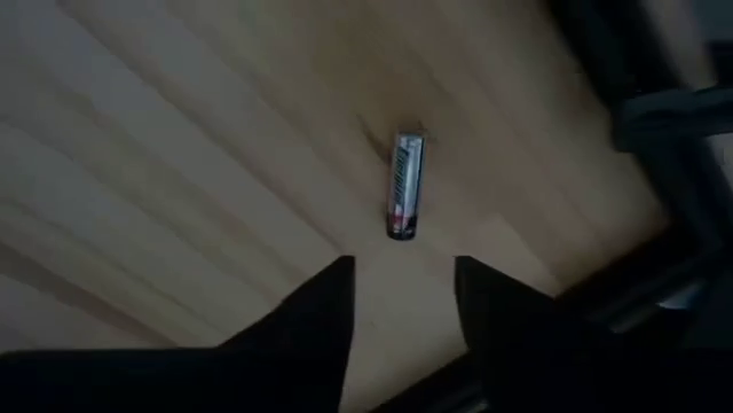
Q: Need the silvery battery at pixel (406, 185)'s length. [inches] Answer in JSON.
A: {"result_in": 2}
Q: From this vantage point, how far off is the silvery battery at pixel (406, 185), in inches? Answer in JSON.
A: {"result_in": 7}
